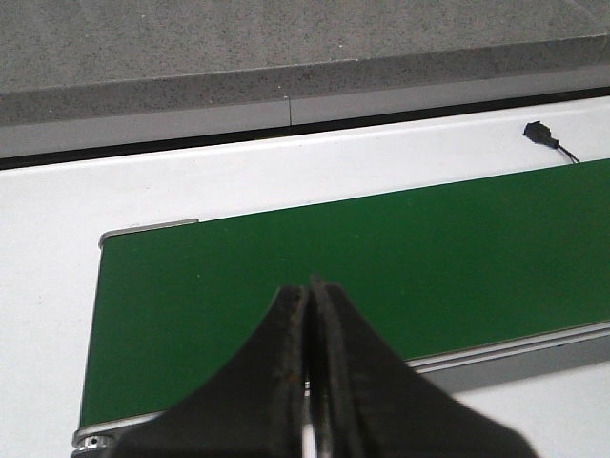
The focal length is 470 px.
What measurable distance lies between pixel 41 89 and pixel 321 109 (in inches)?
11.83

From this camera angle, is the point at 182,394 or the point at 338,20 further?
the point at 338,20

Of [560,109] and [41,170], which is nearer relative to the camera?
[41,170]

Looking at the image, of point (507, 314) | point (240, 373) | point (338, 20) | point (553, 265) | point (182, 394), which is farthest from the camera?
point (338, 20)

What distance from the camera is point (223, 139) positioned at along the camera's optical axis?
0.582m

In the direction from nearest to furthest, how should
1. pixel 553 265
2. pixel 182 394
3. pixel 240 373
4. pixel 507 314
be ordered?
pixel 240 373 → pixel 182 394 → pixel 507 314 → pixel 553 265

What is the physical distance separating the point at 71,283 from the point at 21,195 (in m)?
0.149

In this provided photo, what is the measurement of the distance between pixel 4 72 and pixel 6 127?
0.191 ft

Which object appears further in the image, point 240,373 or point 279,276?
point 279,276

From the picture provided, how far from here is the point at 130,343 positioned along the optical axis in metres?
0.316

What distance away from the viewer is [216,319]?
0.328 meters

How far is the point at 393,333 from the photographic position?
0.317 m

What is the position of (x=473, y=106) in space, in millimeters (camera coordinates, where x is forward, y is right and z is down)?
(610, 217, -131)

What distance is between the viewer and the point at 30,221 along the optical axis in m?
0.483

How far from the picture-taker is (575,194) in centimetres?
40.3

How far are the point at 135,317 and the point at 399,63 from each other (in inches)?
15.05

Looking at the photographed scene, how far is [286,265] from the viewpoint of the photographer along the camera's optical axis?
0.358 meters

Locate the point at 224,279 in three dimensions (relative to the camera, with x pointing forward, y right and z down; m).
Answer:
(0.351, -0.061, 0.053)

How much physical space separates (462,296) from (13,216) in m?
0.445

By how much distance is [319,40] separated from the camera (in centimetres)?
54.1

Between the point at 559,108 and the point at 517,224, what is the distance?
30.7 centimetres

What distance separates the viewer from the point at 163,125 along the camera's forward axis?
21.41 inches

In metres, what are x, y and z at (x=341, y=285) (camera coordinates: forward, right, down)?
(0.344, 0.026, 0.057)
